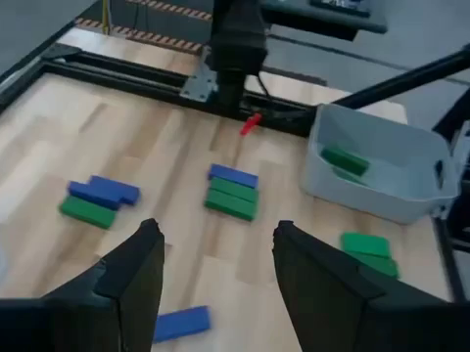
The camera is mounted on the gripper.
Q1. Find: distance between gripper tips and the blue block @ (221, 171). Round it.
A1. 15 inches, roughly.

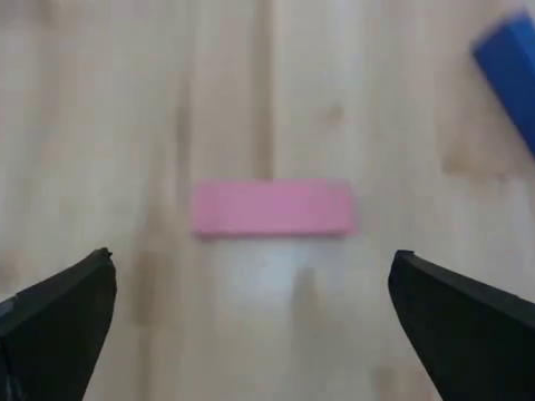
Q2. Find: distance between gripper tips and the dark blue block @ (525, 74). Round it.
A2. 7 inches, roughly.

